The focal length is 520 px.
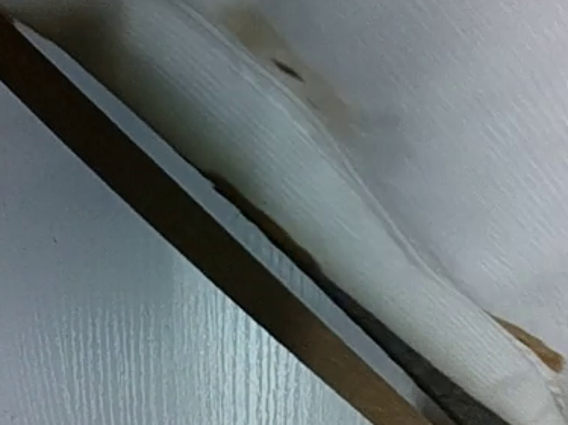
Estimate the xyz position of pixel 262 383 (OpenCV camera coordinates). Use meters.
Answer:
(-0.009, 0.075, 0.219)

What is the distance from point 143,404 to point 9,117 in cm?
13.4

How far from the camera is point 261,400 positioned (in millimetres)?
219

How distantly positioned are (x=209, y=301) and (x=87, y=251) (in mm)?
55

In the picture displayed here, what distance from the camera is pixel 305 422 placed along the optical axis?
0.225 m

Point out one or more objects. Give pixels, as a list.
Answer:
- side rail [221, 259]
- cushion [402, 53]

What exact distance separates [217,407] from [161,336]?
42 mm

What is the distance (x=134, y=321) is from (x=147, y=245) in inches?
1.27

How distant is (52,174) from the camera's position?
0.625 ft

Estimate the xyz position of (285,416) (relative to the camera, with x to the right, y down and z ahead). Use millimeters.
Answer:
(2, 93, 223)

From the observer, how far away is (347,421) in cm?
23.1

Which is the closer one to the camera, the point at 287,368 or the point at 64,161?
the point at 64,161

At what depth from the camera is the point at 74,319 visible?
0.197 meters

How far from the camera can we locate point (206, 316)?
211 mm

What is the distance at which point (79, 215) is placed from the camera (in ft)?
0.639

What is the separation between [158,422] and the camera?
209 mm
